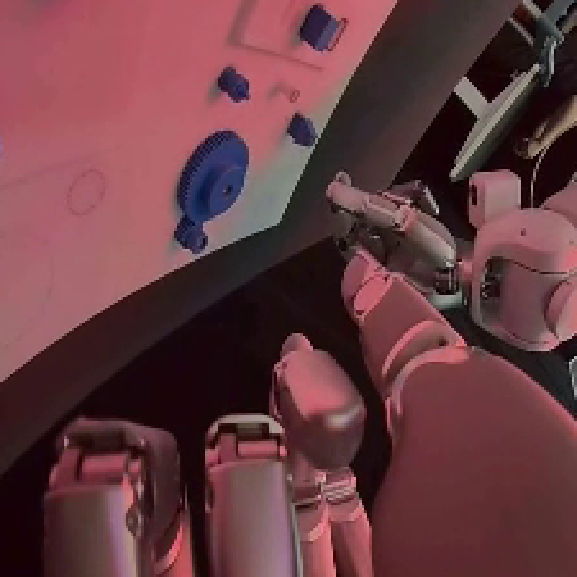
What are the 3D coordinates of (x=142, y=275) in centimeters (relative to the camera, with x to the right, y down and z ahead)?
(-11.6, -1.2, 27.4)

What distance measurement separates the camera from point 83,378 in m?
0.279

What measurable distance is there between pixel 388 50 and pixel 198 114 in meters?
0.234

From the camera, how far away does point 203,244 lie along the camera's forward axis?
286mm

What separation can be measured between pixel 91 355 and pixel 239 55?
0.697 ft

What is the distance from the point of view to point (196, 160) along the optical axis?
242 millimetres

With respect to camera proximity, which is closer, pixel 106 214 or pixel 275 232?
pixel 106 214

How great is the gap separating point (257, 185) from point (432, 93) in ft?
1.285

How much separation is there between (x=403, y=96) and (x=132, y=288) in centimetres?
41.0

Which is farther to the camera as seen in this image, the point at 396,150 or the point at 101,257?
the point at 396,150

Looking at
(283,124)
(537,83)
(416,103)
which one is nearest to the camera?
(283,124)

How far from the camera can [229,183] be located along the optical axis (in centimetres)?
26.6

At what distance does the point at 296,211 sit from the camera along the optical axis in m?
0.472

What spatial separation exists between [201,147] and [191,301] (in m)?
0.172

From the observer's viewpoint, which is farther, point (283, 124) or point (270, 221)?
point (270, 221)

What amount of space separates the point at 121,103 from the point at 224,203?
0.369ft

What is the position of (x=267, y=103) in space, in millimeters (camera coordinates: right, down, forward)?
(-21, -116, 272)

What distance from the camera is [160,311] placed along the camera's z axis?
0.341 metres

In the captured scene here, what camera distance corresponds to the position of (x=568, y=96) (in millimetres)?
1305

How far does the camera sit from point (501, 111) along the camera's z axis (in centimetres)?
134.5

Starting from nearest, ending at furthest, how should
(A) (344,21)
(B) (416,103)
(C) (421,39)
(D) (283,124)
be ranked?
(A) (344,21)
(D) (283,124)
(C) (421,39)
(B) (416,103)

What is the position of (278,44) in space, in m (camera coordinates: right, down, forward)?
(-0.014, -0.131, 0.225)

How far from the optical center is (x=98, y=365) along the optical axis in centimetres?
29.4
